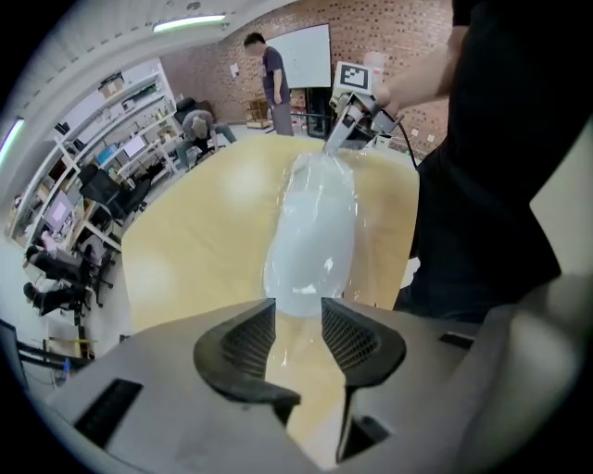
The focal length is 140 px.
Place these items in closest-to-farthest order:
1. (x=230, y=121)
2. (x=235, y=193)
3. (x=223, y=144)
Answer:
(x=235, y=193), (x=223, y=144), (x=230, y=121)

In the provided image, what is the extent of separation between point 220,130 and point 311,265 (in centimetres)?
250.6

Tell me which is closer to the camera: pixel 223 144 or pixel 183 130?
pixel 183 130

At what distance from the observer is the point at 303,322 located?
13.9 cm

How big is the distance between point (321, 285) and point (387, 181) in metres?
0.250

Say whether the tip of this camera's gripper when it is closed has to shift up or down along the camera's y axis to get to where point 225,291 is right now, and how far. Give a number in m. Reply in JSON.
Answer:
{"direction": "down", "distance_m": 0.024}

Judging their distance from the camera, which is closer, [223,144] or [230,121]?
[223,144]

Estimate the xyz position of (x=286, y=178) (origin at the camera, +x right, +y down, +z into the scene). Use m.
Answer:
(-0.023, -0.117, 0.286)

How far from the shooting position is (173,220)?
254 millimetres

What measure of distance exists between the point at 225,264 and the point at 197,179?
30.7 centimetres

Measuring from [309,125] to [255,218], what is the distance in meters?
2.523

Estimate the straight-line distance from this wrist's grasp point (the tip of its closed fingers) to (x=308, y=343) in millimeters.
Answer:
66

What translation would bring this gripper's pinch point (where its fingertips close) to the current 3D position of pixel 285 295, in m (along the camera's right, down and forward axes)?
(-0.022, 0.020, 0.044)

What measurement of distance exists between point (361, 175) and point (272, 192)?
188 mm

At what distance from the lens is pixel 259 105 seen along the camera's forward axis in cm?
245.1

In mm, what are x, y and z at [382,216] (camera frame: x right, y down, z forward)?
(137, -27, 207)

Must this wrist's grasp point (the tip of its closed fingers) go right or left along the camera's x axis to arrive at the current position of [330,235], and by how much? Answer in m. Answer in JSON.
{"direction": "right", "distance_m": 0.035}

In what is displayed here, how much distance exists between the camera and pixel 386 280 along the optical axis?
0.500 feet

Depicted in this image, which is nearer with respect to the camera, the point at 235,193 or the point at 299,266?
the point at 299,266

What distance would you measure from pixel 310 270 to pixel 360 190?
18.0 centimetres

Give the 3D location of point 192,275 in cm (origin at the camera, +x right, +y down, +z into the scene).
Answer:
(-16.2, 6.5, 18.1)

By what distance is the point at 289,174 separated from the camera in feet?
0.959

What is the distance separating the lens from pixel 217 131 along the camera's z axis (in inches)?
66.88

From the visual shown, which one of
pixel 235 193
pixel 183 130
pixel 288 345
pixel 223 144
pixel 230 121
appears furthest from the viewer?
pixel 230 121

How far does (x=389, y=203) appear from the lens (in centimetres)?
22.0

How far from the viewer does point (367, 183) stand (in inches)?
9.93

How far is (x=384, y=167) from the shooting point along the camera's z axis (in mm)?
282
